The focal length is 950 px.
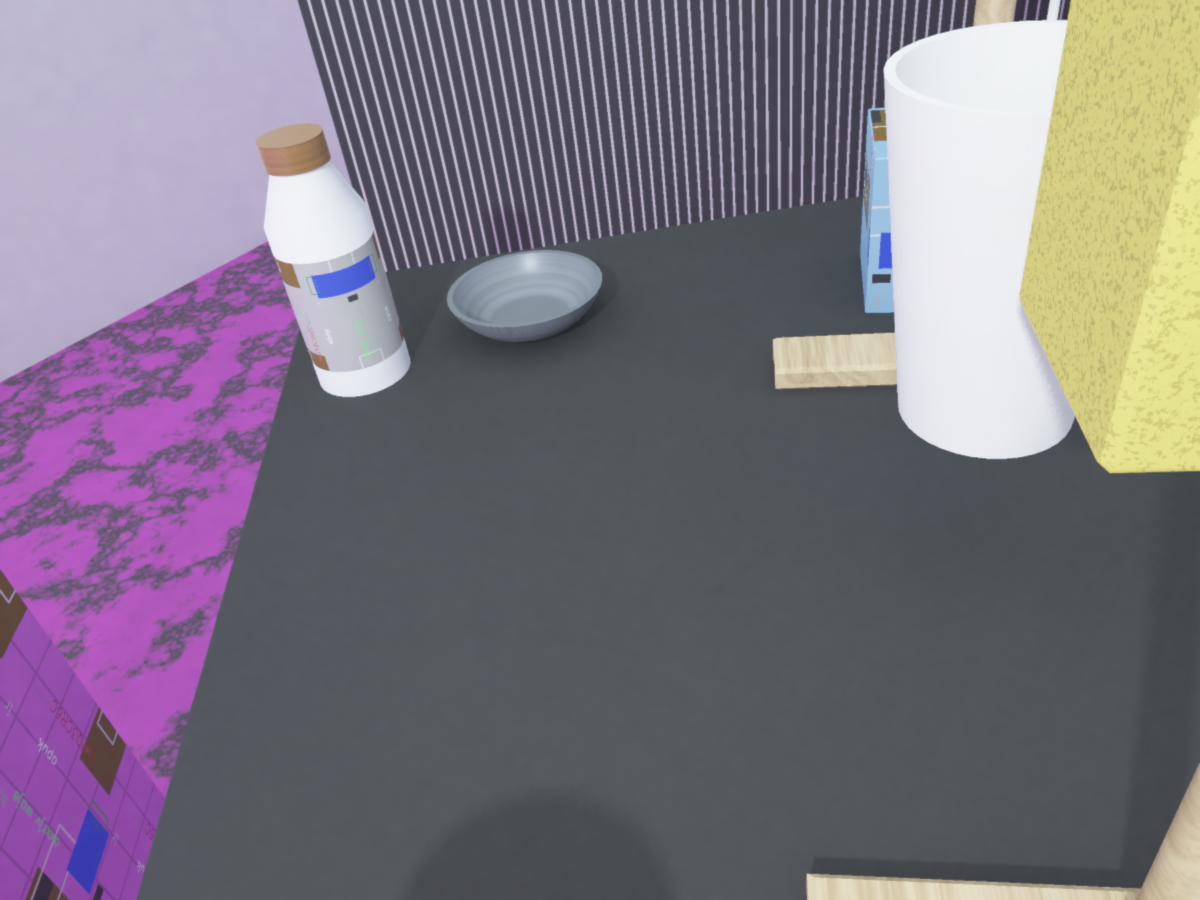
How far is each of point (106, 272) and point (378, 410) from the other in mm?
2366

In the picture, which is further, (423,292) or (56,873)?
(56,873)

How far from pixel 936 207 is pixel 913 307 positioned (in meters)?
0.038

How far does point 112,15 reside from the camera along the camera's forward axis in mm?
2300

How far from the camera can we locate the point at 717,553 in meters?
0.363

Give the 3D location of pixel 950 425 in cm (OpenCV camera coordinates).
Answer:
(11.2, -0.8, 30.2)

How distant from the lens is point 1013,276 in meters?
0.257

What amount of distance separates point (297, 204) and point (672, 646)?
25.9cm

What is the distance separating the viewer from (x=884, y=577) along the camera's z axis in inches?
13.51

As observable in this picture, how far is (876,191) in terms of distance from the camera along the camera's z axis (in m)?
0.444

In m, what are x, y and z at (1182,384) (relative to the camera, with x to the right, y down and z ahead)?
(0.098, -0.011, 0.160)

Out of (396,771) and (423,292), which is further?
(423,292)

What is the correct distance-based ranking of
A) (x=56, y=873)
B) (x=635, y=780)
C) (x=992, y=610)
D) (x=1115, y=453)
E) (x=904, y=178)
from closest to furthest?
(x=1115, y=453) < (x=904, y=178) < (x=635, y=780) < (x=992, y=610) < (x=56, y=873)

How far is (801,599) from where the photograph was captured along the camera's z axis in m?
0.340

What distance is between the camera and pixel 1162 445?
0.550ft

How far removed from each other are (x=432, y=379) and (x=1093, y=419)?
1.175 ft

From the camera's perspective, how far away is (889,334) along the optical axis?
446mm
